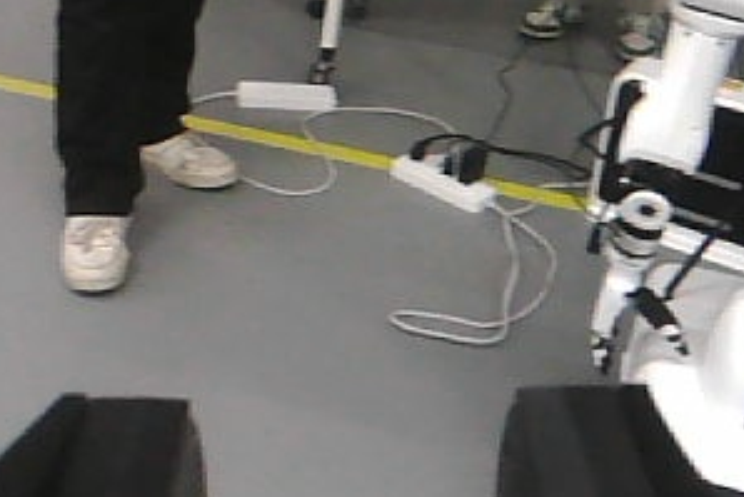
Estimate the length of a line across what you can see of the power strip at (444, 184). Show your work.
Physical size: about 21.4 cm
Endpoints: (394, 165), (489, 201)
Size in the image = sqrt((489 - 394)^2 + (201 - 165)^2) = 102 px
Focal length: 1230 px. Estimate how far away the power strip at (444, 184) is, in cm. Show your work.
Distance from the camera = focal length * physical size / size in the image = 1230 * 21.4 / 102 = 258.1 cm
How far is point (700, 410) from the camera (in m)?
1.457
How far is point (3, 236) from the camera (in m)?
2.186
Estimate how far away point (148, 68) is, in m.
2.318
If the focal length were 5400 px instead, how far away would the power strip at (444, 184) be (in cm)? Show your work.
Distance from the camera = focal length * physical size / size in the image = 5400 * 21.4 / 102 = 1132.9 cm
